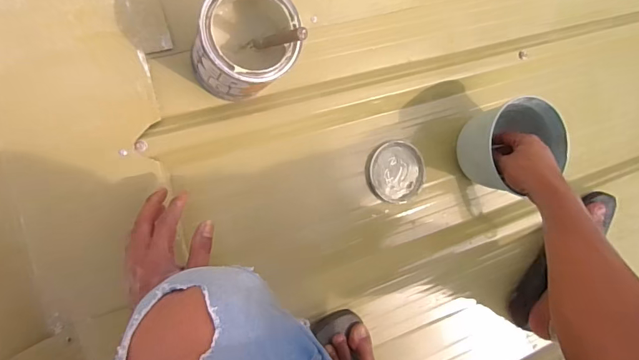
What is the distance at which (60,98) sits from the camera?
47.5cm

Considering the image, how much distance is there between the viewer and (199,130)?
1.719ft

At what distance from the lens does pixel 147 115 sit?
50.6 centimetres

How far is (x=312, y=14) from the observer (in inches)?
23.01

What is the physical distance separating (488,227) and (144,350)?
58.4cm

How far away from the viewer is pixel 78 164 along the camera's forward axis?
49.0cm

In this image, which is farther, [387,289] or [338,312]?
[387,289]

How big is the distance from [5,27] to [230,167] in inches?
11.51

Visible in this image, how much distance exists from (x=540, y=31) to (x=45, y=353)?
0.875 meters

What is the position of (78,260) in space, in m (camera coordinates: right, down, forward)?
(-0.288, 0.097, 0.490)

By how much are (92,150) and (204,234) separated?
0.186m

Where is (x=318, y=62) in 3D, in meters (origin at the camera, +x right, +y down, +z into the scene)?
(-0.001, -0.171, 0.595)

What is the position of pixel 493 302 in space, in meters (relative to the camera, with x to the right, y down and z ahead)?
(0.295, 0.208, 0.696)

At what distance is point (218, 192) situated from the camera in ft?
1.805

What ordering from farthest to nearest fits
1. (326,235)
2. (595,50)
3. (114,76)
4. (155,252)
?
(595,50), (326,235), (114,76), (155,252)

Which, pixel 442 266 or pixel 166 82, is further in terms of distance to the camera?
pixel 442 266

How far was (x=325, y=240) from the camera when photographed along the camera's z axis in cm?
64.2

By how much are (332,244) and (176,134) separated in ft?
0.945

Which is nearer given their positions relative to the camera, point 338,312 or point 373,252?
point 338,312

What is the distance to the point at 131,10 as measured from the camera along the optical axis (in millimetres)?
498

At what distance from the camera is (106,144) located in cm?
50.1

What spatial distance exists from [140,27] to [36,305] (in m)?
0.343

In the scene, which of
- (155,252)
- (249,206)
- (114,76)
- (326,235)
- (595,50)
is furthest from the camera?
(595,50)
